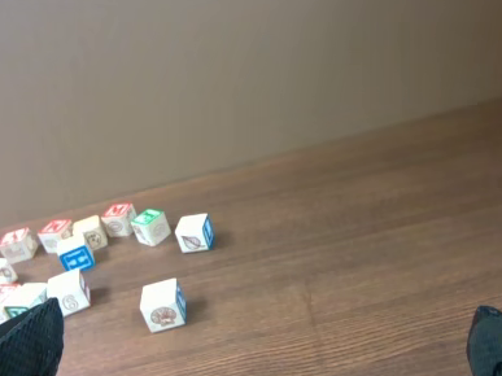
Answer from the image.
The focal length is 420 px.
Query: hey which is further back, the blue-faced cube at (x=75, y=254) or the pale cream cube at (x=161, y=297)
Reply in plain English.
Result: Looks like the blue-faced cube.
Query: In the real world, how wide is the pale cream cube at (x=161, y=297)? Reply in plain English.
Result: That'd be about 3.6 centimetres.
Query: What distance separates the blue-faced cube at (x=75, y=254) from the pale cream cube at (x=161, y=297)? Reply in plain English.
Result: 16.4 centimetres or so.
